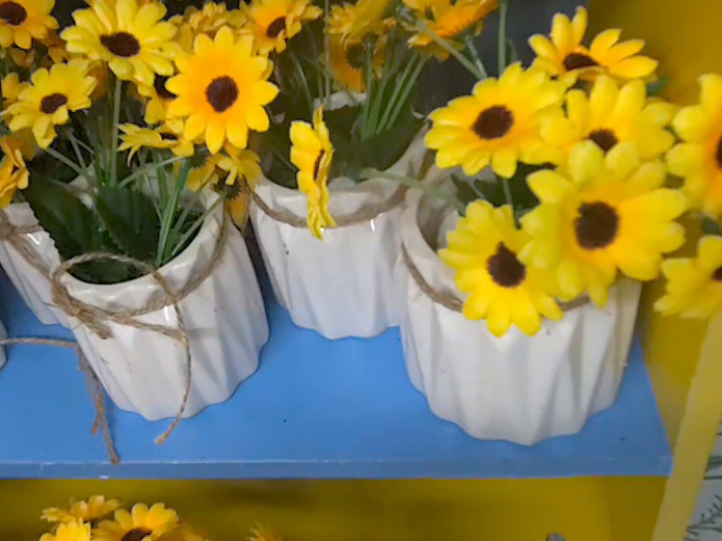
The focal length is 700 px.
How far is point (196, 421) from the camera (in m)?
0.335
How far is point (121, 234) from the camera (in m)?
0.302
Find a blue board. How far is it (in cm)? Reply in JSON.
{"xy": [328, 415], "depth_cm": 32.0}
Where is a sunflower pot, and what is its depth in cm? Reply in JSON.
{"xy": [169, 355], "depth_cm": 30.4}
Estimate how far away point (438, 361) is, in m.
0.277
